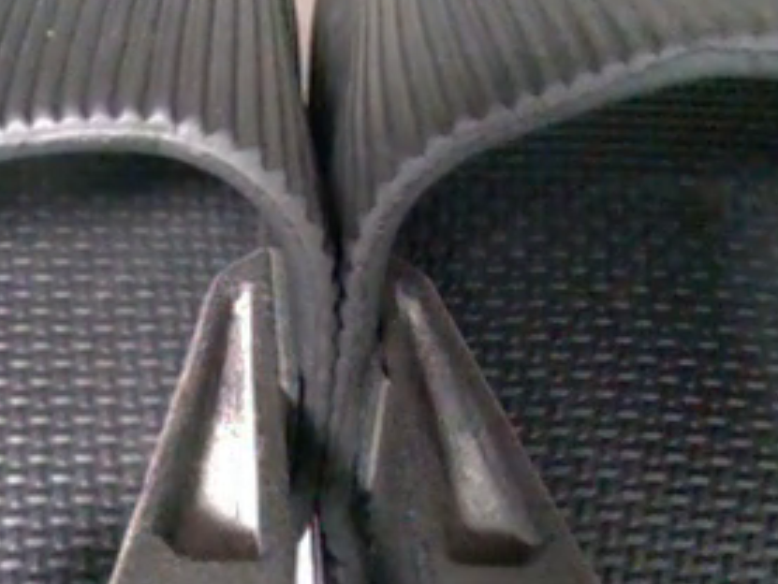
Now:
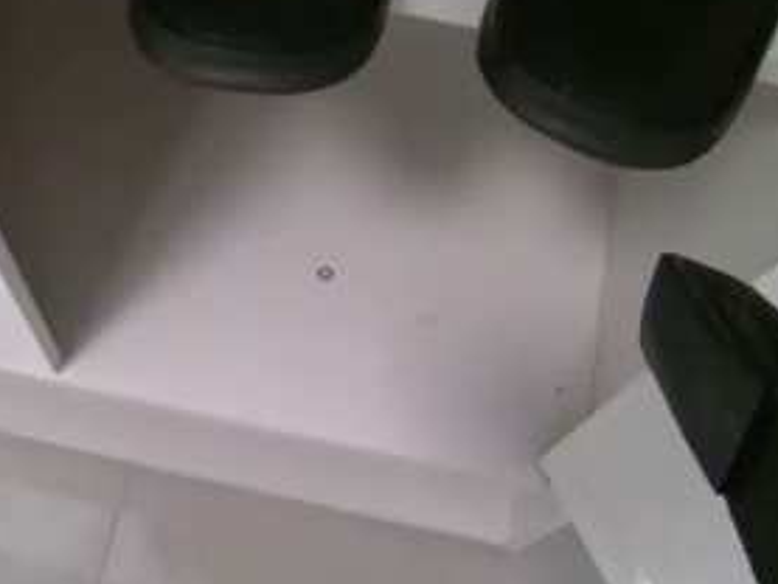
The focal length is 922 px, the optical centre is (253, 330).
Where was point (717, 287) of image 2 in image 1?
on the gripper
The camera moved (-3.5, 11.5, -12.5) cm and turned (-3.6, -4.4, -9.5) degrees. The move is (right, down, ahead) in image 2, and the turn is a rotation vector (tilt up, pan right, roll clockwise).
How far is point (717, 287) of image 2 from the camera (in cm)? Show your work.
Match in image 1: it moves with the camera, so can't triangulate
Depth ~ 11.4 cm
